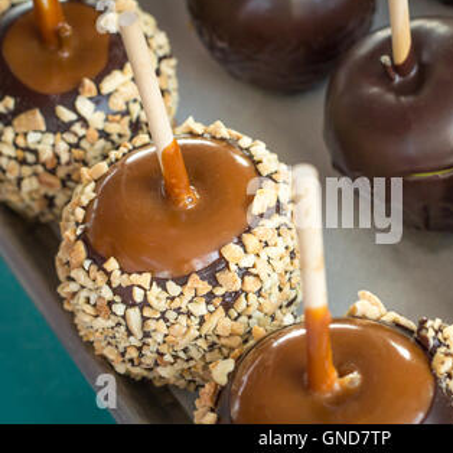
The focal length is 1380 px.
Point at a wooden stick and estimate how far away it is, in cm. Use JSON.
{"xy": [313, 280], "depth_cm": 37.7}
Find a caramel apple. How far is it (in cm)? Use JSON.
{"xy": [362, 358], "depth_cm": 41.3}
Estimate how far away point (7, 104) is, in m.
0.51
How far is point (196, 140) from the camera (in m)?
0.48
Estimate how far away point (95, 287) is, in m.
0.46
